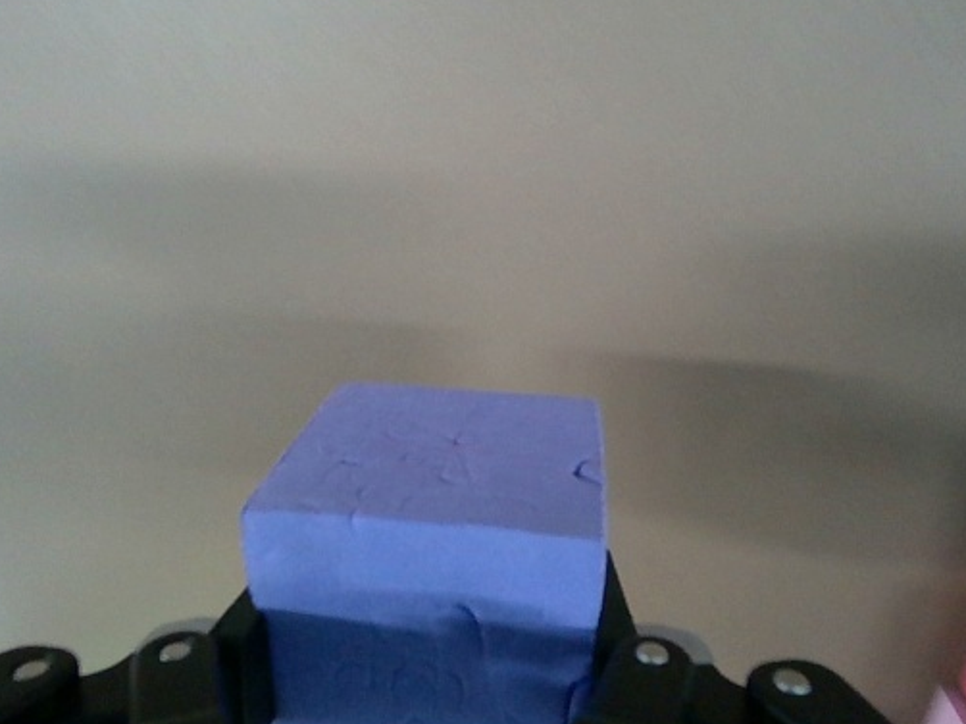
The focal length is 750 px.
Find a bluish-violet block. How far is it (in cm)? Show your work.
Location: (426, 534)
Endpoints: (249, 580), (603, 580)
Apparent size = 603 - 249 = 354 px
Real size ≈ 5.7 cm
Depth = focal length × real size / apparent size = 750 × 5.7 / 354 = 12.1 cm
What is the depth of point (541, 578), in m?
0.114
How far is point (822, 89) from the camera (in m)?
0.245
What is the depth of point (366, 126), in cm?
27.2
